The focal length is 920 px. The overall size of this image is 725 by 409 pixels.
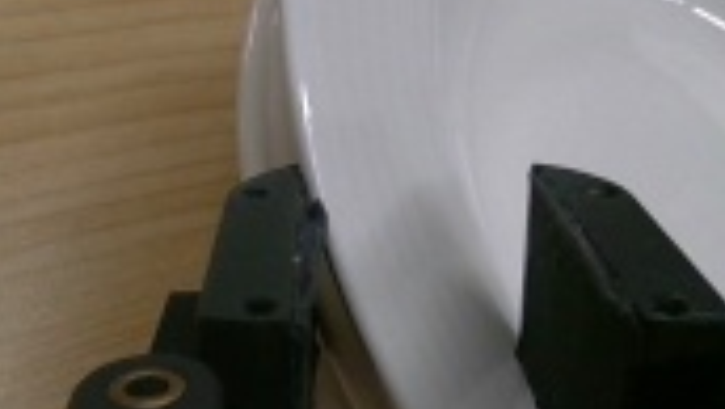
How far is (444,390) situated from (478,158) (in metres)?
0.071

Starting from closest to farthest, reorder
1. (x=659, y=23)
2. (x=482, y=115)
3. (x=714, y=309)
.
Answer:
(x=714, y=309)
(x=482, y=115)
(x=659, y=23)

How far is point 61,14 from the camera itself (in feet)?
0.570

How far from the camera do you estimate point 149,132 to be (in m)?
0.170

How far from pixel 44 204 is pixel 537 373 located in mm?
92

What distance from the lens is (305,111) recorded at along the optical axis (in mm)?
96

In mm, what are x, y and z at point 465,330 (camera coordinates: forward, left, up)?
(97, -11, -13)

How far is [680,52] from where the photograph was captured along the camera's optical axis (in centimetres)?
20.1

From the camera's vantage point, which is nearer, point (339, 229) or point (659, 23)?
point (339, 229)

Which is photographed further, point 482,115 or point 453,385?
point 482,115

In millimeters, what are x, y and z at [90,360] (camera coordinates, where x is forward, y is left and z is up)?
(141, 42, -24)

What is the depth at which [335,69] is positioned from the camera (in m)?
0.100

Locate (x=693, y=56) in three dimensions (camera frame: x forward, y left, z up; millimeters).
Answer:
(202, -73, 32)

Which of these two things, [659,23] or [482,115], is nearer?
[482,115]

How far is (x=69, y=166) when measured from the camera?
0.515 ft

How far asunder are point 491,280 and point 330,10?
3.6cm

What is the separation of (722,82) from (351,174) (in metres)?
0.138

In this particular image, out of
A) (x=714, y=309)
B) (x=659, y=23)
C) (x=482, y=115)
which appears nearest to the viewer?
(x=714, y=309)

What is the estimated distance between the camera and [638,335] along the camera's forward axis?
0.239 feet

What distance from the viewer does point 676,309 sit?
2.95 inches

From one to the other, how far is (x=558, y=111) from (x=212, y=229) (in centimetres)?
7.0

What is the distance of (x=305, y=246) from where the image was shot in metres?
0.086
